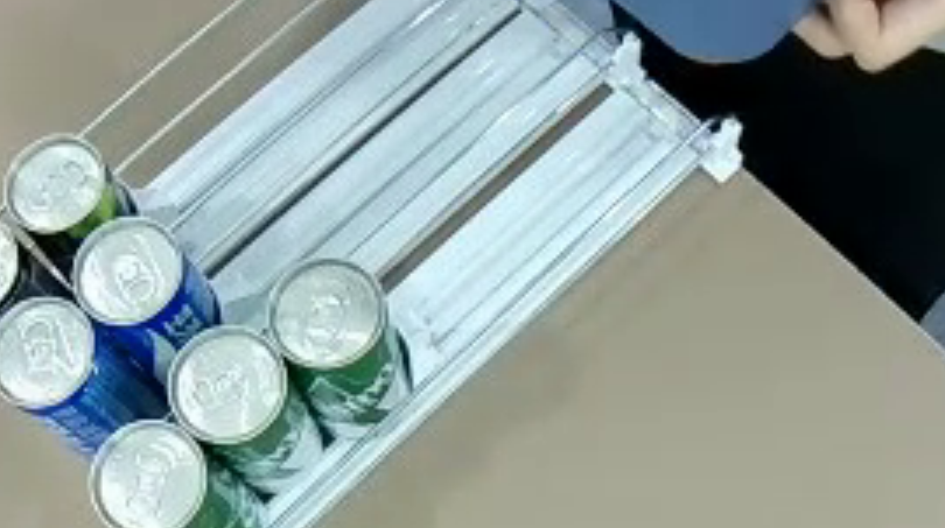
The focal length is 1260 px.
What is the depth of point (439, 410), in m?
0.667
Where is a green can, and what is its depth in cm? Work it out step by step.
Pixel: (341, 347)
Edge pixels: (292, 369), (389, 320)
Size in pixels = sqrt((389 - 292)^2 + (369 - 320)^2) = 109 px
True size ≈ 4.6 cm
Depth = focal length * true size / size in pixels = 1260 * 4.6 / 109 = 53.2 cm
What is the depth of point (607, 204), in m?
0.691
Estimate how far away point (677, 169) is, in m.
0.697
